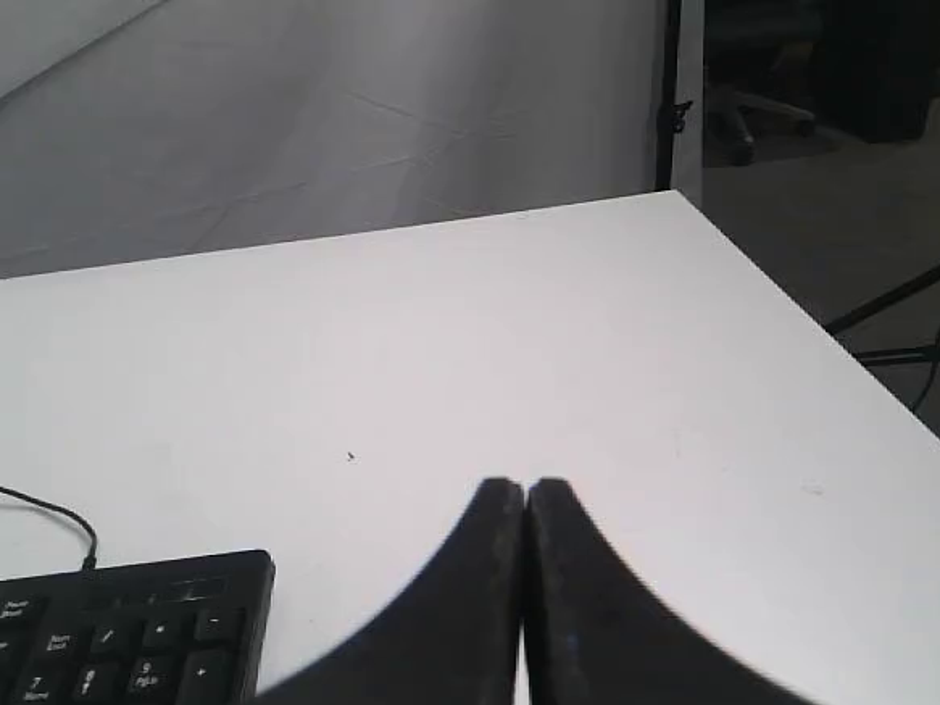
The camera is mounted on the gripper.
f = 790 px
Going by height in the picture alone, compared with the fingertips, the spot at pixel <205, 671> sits lower.
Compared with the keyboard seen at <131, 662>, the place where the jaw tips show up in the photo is higher.
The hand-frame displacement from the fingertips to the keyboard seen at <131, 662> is 5.7 in left, 5.5 in down and 5.7 in forward.
